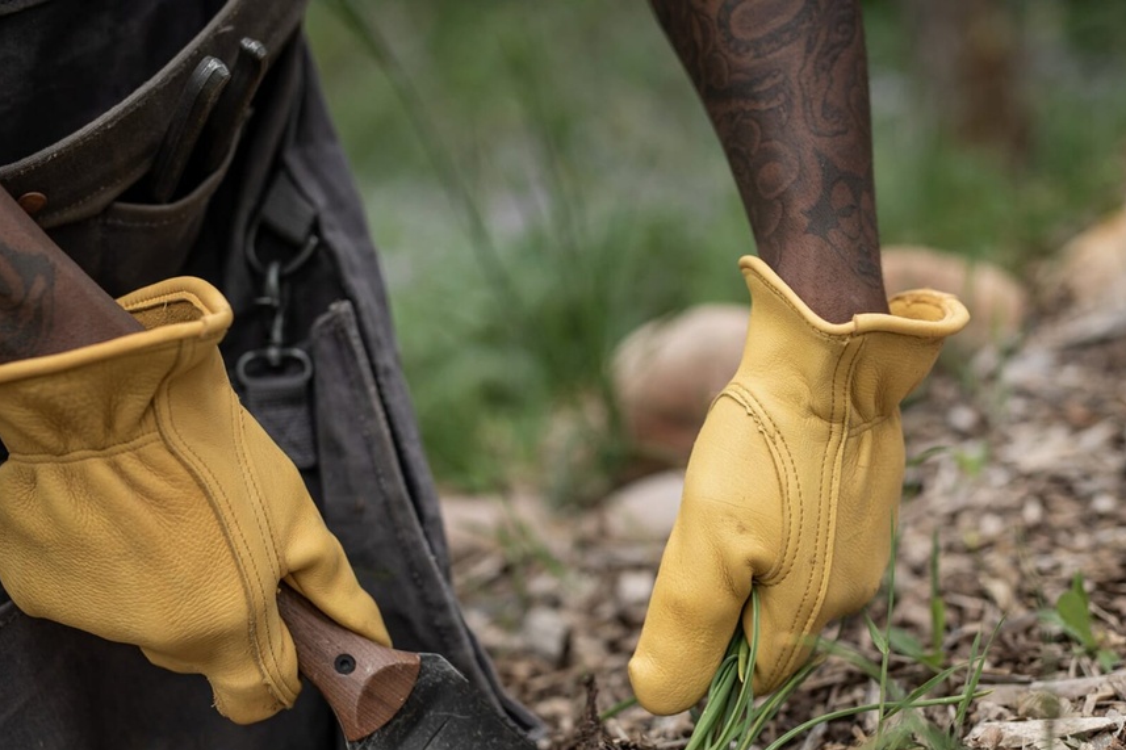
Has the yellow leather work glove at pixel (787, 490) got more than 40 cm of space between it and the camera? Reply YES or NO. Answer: YES
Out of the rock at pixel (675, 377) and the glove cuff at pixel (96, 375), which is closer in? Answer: The glove cuff
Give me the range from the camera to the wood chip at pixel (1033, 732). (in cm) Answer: 75.5 cm
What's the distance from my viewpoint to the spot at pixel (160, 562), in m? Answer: 0.699 m
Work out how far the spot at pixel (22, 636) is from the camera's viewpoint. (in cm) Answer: 76.4 cm
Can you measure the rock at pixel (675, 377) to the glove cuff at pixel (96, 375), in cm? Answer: 66.0 cm
